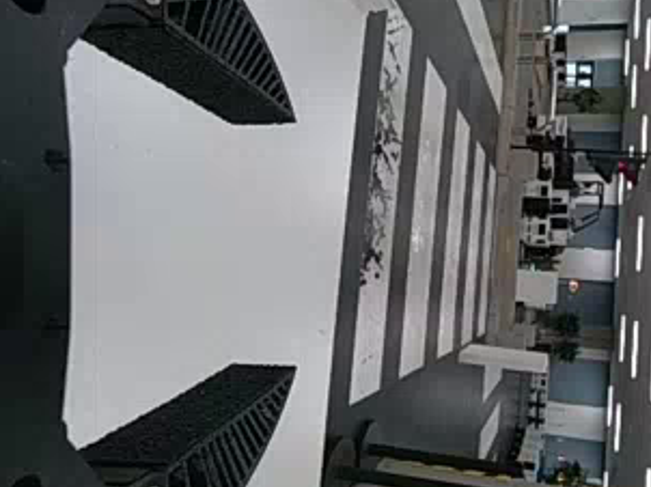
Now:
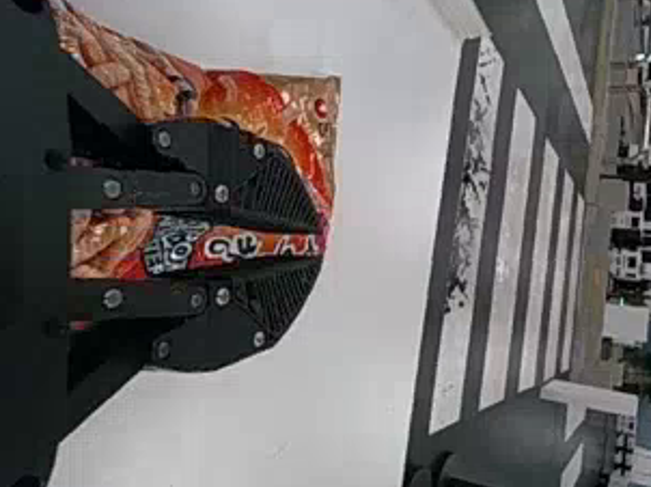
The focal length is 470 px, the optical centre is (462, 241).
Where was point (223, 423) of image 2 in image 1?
[141, 391]
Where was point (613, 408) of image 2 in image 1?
[526, 367]
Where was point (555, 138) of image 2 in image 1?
[466, 110]
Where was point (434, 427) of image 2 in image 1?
[354, 397]
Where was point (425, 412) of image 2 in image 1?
[345, 383]
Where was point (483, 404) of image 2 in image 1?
[403, 371]
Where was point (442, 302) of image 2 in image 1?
[358, 275]
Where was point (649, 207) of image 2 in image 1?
[557, 176]
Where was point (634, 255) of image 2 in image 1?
[544, 222]
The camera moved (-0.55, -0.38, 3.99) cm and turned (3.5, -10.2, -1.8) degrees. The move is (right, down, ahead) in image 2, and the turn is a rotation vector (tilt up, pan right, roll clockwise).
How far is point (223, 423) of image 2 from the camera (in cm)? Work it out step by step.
In image 1: (141, 391)
Lens distortion: small
With the camera's turn undone = (141, 391) rotated by (-3.5, 10.2, 1.8) degrees = (242, 399)
Shift in y = 399 − 423 = -24 px
Pixels from centre = 399 − 241 = 158 px
Depth = (focal length × move down − pixels from centre × move ahead) ÷ shift = (470 × (-0.38) − 158 × 3.99) ÷ (-24) = (-178.6 − 630.42) ÷ (-24) = -809.02 ÷ (-24) = 33.7 cm
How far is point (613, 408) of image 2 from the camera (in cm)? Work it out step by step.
In image 1: (526, 367)
Lens distortion: small
With the camera's turn undone = (526, 367) rotated by (-3.5, 10.2, 1.8) degrees = (612, 408)
Shift in x = 612 − 613 = -1 px, too small to triangulate
Depth by eye ≈ 457.7 cm
